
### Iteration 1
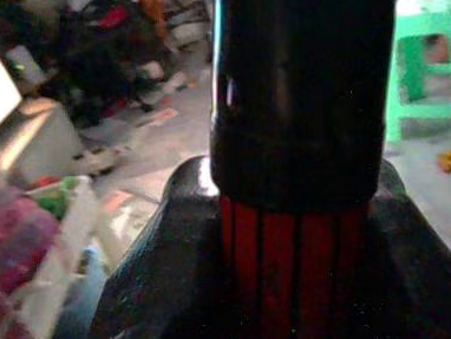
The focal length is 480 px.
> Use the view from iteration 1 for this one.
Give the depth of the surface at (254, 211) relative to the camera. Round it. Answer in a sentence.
It's 6 cm away.

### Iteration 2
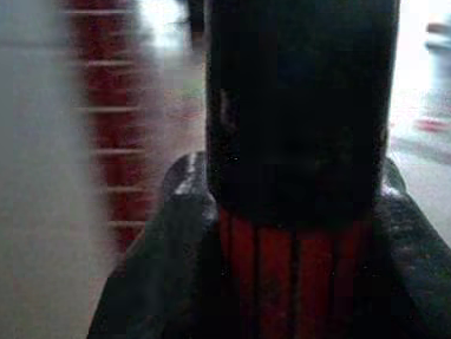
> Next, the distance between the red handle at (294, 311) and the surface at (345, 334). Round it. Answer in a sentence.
I get 1 cm.
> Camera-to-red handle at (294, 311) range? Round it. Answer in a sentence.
That's 7 cm.
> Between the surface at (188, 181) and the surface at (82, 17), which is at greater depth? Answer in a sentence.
It's the surface at (82, 17).

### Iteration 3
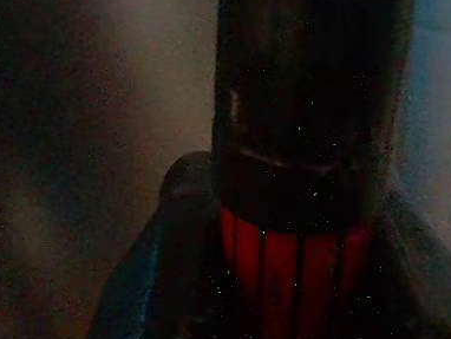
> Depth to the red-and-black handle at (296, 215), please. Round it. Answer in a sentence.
The camera is 6 cm from the red-and-black handle at (296, 215).

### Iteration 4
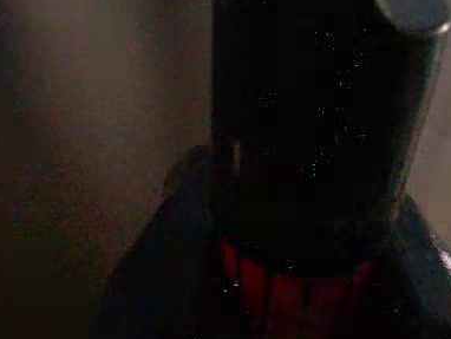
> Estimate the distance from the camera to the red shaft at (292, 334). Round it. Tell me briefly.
About 7 cm.

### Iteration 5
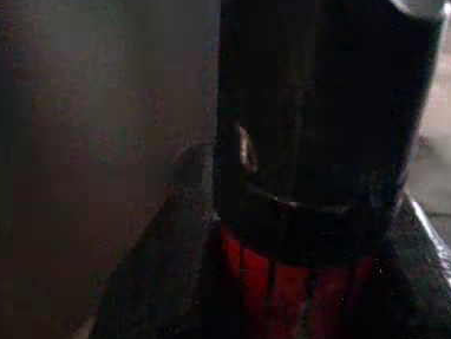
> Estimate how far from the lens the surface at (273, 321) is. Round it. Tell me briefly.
Roughly 7 cm from the viewpoint.
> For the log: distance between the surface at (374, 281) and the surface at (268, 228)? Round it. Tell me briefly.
Roughly 2 cm.
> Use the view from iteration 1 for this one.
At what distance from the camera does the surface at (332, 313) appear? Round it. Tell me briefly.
Depth: 7 cm.

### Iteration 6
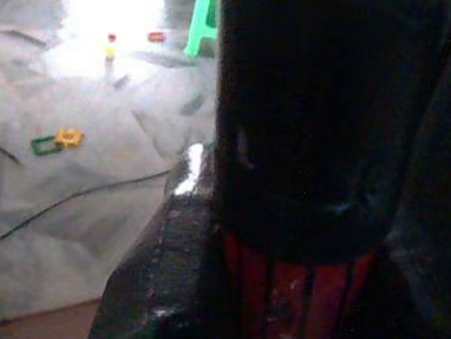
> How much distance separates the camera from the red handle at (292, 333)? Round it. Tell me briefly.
7 cm.
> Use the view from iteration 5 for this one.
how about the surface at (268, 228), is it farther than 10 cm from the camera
nope
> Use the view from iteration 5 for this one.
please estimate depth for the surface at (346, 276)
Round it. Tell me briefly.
Close to 6 cm.
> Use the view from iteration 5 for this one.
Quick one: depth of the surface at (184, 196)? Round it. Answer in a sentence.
Its depth is about 7 cm.
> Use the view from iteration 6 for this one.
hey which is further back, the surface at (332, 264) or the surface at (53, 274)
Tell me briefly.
Farther: the surface at (53, 274)
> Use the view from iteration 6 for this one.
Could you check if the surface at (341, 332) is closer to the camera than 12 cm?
yep
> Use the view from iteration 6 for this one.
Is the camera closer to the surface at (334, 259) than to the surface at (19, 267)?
yep
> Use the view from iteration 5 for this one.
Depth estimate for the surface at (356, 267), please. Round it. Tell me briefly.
Close to 6 cm.
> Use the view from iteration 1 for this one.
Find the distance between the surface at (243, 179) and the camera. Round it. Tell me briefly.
Approximately 6 cm.
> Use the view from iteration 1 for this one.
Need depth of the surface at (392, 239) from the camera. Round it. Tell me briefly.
Estimated at 6 cm.
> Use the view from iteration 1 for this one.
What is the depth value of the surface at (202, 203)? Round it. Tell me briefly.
Looks like 7 cm.
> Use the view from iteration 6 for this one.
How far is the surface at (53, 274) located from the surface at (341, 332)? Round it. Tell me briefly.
~106 cm
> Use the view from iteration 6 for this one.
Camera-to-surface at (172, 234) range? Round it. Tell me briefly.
Depth: 7 cm.
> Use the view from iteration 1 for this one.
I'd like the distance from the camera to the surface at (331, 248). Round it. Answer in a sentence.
It's roughly 6 cm from the lens.
